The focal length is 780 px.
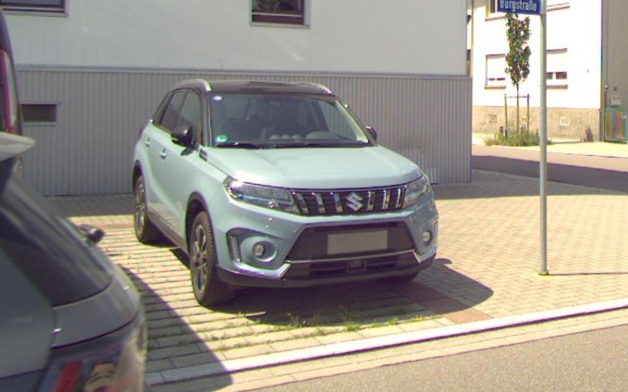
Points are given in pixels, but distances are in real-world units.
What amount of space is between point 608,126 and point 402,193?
22926 mm

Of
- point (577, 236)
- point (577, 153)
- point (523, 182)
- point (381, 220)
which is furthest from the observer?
point (577, 153)

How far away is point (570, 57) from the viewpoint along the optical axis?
1111 inches

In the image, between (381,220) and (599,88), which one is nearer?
(381,220)

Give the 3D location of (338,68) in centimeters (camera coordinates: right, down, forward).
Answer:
(42, -199, 1261)

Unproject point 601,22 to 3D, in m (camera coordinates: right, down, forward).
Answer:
(10.44, -6.01, 26.77)

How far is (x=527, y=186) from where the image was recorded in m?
12.6

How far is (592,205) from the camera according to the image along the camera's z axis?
10.5 metres

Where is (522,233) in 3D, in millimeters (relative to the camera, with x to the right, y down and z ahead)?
(2303, 408, 8503)

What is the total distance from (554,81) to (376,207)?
2572cm

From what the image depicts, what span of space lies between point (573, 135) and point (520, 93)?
401cm

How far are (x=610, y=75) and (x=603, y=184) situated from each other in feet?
49.3

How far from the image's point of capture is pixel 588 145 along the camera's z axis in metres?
24.0

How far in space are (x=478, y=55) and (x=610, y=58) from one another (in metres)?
8.17

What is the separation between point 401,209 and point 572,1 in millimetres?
25010

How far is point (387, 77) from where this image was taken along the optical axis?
12.9 m

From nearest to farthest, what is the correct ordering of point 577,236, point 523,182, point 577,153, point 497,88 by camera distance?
point 577,236 → point 523,182 → point 577,153 → point 497,88

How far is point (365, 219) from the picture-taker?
550 centimetres

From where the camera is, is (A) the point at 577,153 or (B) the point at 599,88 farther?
(B) the point at 599,88

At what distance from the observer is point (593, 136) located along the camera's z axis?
27218 mm

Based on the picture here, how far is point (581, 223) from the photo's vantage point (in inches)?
362

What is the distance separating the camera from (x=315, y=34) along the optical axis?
1239 centimetres
